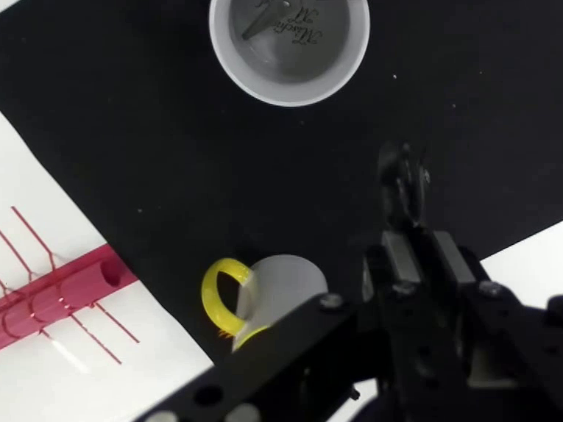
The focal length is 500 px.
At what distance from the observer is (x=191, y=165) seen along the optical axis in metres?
0.414

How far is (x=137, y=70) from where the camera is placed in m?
0.384

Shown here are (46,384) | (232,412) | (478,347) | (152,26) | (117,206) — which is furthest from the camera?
(46,384)

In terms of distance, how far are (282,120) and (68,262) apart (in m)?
0.225

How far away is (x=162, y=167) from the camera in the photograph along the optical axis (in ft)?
1.362

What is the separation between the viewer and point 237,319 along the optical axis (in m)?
0.374

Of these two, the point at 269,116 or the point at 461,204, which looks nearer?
the point at 269,116

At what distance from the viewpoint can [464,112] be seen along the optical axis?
15.58 inches

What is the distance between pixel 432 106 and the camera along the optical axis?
1.293 ft

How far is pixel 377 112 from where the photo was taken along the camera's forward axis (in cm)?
39.6

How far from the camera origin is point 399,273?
135 mm

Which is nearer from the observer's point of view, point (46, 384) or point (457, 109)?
point (457, 109)

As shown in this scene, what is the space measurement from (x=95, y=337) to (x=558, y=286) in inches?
17.37

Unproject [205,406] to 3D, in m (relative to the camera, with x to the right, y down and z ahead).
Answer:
(-0.014, 0.036, 0.094)

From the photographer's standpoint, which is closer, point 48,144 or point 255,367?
point 255,367

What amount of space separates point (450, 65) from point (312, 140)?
12.2 cm

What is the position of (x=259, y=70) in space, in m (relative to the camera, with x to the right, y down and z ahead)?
(-0.015, -0.098, 0.354)

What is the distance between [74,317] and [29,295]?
0.142 ft

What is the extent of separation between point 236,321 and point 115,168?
0.519 feet

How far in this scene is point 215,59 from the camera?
1.246 ft

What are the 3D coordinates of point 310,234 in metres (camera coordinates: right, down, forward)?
(0.026, 0.021, 0.441)

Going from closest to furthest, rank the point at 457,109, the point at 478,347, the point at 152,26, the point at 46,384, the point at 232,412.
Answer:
the point at 232,412, the point at 478,347, the point at 152,26, the point at 457,109, the point at 46,384

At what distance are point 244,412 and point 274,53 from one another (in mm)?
323
